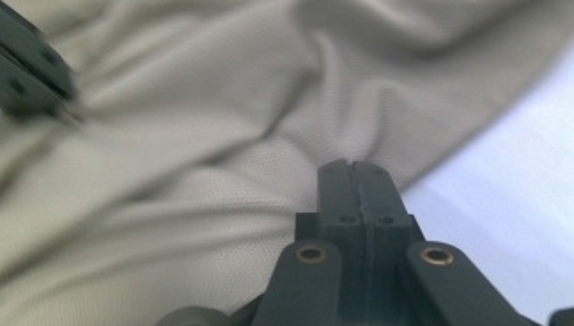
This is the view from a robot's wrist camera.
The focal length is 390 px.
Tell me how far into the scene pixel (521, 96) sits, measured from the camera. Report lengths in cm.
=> 10.3 cm
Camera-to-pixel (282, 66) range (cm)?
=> 11.7 cm
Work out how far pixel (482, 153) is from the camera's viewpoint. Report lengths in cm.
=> 9.5 cm
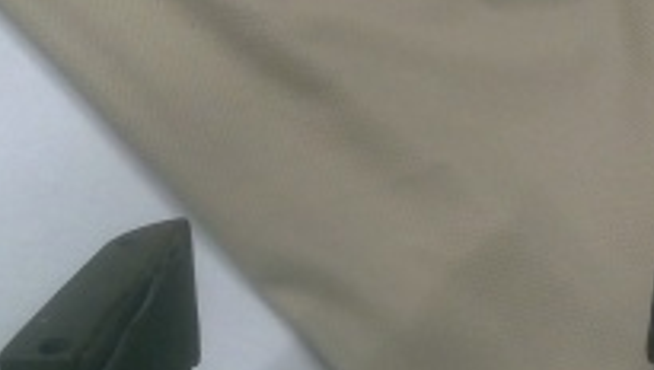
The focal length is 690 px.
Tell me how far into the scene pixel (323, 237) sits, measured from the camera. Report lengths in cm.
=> 14.8 cm
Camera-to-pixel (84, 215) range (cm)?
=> 15.1 cm
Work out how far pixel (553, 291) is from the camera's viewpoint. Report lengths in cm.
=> 14.1 cm
